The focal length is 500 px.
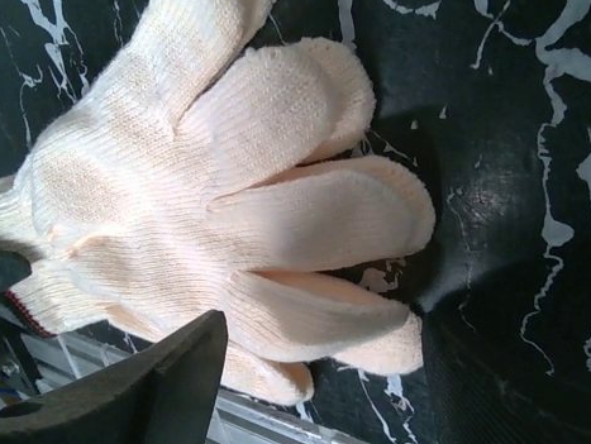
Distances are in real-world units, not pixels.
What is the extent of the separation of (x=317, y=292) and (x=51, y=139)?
11.0 cm

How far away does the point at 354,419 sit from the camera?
189mm

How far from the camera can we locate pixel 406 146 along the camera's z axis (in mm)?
128

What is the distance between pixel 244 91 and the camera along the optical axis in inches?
5.07

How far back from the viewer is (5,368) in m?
0.399

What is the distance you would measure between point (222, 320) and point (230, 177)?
0.132 feet

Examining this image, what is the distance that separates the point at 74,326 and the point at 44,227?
68mm

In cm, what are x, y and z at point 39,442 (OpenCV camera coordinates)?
(-2.8, 2.4, 5.5)

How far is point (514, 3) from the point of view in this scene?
101mm

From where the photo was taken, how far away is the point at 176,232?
0.168 meters

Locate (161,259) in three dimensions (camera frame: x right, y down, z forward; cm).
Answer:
(-4.7, 1.4, 17.9)

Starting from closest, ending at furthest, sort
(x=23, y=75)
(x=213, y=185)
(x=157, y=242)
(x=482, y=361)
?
(x=482, y=361) → (x=213, y=185) → (x=157, y=242) → (x=23, y=75)

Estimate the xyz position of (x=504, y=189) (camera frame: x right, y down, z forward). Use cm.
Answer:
(5.1, -0.8, 11.7)

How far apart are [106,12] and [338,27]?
8.9 cm

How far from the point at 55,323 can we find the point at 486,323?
0.678 ft

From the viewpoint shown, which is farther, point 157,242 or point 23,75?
point 23,75

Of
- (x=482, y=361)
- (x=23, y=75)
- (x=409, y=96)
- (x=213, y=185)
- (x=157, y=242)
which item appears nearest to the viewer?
(x=482, y=361)

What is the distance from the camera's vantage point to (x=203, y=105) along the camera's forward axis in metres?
0.140

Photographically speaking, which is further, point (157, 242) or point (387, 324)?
point (157, 242)

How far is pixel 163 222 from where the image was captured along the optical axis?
0.170 m

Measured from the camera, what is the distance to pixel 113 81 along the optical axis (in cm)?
15.7

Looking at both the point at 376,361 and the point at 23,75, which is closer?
the point at 376,361

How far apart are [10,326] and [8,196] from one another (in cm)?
19.8
